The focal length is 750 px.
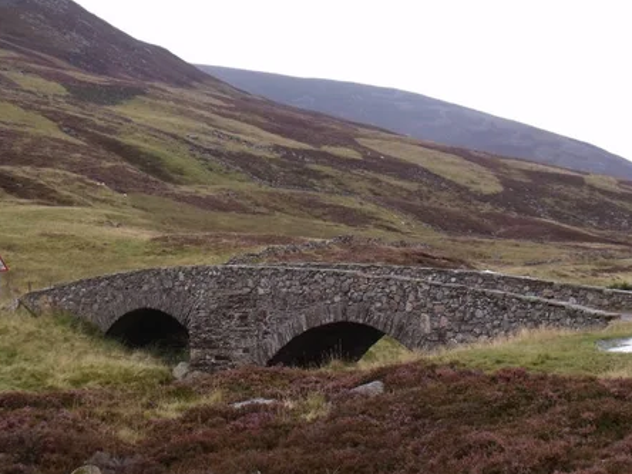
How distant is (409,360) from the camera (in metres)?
17.0

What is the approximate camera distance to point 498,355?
1558cm

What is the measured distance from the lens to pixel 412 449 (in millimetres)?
10715

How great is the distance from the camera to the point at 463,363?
603 inches

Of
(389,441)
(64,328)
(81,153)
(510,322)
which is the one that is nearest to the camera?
(389,441)

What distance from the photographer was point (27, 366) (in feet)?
71.7

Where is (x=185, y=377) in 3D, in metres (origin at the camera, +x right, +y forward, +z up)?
(-3.87, 22.09, -4.19)

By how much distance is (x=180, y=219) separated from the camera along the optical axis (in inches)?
2425

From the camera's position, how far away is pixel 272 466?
10.8 metres

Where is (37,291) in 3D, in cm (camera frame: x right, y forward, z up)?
(-1166, 3101, -227)

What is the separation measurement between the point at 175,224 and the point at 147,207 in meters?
7.44

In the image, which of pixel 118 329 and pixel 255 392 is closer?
pixel 255 392

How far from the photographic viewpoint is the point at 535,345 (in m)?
16.4

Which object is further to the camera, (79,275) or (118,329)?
(79,275)

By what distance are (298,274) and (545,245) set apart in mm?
58823

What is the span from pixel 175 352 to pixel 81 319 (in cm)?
399

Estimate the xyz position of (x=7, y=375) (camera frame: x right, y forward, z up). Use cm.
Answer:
(-872, 2084, -391)

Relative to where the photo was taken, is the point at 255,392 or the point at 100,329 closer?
the point at 255,392

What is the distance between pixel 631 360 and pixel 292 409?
21.0 feet

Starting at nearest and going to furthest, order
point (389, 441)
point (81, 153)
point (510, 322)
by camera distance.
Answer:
point (389, 441)
point (510, 322)
point (81, 153)

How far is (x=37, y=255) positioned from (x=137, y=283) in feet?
50.3

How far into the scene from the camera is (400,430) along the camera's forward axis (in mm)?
11652

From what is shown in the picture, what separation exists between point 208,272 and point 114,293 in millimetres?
4803
